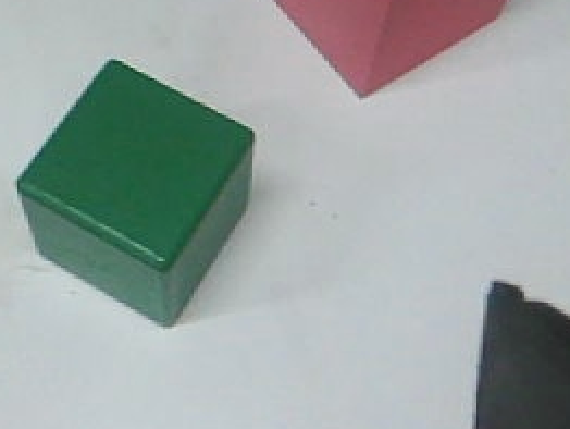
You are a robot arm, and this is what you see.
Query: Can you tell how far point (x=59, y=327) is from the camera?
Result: 31.7 cm.
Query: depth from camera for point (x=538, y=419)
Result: 10.6 cm.
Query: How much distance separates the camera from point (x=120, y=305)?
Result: 32.1 cm.
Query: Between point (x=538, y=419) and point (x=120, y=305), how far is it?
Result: 22.8 cm.
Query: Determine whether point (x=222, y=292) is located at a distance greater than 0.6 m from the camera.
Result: No.
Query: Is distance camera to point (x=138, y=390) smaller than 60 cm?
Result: Yes.
